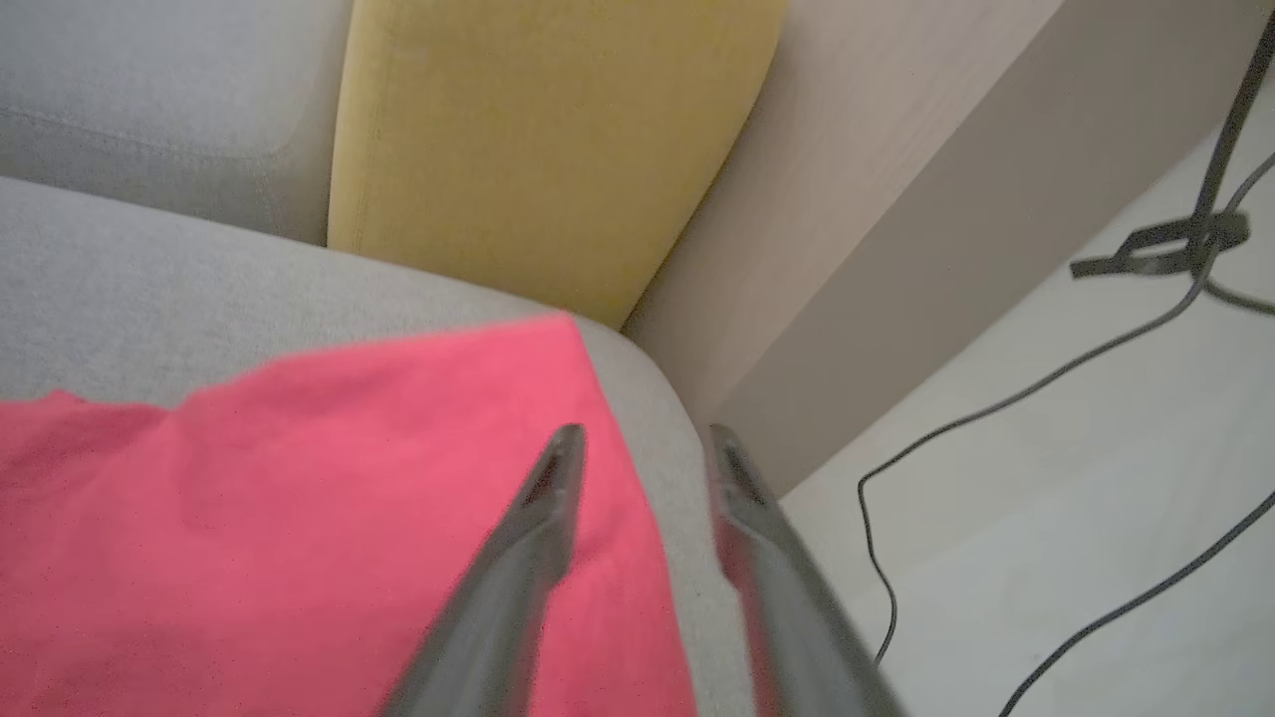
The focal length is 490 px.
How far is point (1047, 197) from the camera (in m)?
0.373
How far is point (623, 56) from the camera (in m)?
0.351
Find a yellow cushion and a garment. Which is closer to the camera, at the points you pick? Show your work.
Yellow cushion: pixel (542, 116), depth ≈ 36.5 cm
Garment: pixel (245, 529), depth ≈ 18.1 cm
Compare the depths: 18.1 < 36.5
Answer: garment
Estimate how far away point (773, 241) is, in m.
0.381
